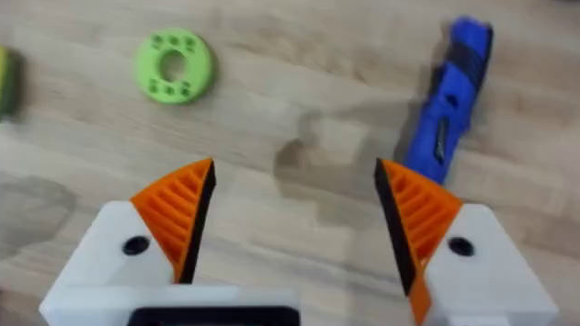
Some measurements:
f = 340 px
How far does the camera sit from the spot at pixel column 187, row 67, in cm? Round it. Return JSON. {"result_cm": 39}
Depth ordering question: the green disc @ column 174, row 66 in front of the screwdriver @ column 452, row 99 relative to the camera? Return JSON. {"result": false}
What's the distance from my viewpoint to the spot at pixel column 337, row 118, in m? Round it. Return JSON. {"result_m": 0.40}
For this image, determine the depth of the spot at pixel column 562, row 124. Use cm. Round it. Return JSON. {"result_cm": 38}
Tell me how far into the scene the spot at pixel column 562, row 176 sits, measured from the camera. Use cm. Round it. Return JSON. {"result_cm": 38}
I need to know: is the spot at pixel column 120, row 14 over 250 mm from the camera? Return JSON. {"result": true}
